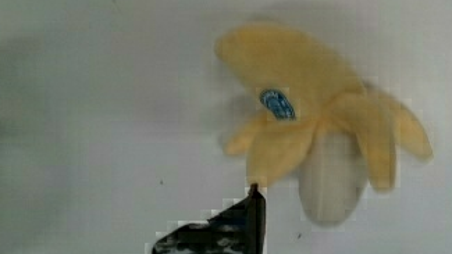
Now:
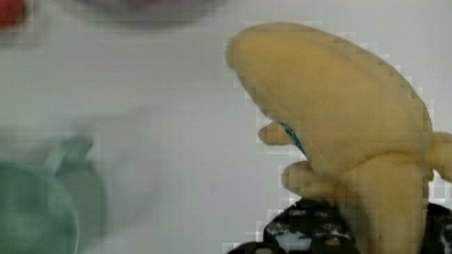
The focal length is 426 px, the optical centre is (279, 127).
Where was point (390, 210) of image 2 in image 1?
moved
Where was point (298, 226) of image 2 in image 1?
on the gripper
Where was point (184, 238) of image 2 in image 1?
out of view
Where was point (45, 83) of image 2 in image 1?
out of view
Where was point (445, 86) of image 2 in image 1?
out of view
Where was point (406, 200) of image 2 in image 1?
moved
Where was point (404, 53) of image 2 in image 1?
out of view
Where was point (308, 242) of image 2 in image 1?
on the gripper
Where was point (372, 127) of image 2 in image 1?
moved
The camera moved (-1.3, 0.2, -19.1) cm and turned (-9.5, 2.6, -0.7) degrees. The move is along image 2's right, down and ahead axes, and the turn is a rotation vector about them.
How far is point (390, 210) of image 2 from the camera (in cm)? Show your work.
Same point in image 1: it moved, so can't triangulate
Depth by eye ≈ 12.9 cm
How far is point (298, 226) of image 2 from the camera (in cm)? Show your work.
Same point in image 1: it moves with the camera, so can't triangulate
Depth by eye ≈ 12.3 cm
